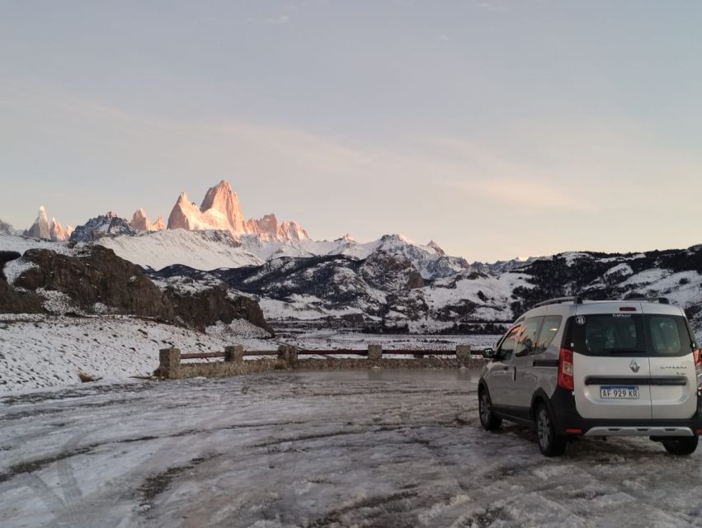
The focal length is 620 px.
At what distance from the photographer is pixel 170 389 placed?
67.2 feet

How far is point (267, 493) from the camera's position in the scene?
7.07 m

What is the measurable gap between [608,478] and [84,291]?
5749cm

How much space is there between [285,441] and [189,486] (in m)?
3.31

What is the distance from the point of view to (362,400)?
17.5 metres

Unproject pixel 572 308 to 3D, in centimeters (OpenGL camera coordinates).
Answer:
(328, -66, -911)

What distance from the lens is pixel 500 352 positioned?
11648 millimetres

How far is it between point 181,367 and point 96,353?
15.8 ft

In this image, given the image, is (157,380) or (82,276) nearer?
(157,380)

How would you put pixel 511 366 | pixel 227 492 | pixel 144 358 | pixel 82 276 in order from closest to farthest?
pixel 227 492
pixel 511 366
pixel 144 358
pixel 82 276

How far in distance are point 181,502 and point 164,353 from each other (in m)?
19.4

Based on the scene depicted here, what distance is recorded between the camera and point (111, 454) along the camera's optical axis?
952 cm

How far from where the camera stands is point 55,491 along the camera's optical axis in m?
7.27

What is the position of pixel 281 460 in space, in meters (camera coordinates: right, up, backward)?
(-1.01, -2.86, -8.96)

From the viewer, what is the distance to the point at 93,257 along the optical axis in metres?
62.8

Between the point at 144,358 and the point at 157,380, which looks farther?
the point at 144,358

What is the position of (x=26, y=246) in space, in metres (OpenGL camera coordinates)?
(-31.62, 1.73, -60.06)

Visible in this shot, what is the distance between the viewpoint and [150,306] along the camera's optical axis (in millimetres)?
65312

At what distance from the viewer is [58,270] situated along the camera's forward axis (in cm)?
5653

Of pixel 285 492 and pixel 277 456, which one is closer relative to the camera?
pixel 285 492

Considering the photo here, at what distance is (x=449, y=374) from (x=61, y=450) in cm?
2308

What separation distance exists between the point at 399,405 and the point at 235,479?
8.85 metres

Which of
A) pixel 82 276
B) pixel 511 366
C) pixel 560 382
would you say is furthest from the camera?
pixel 82 276
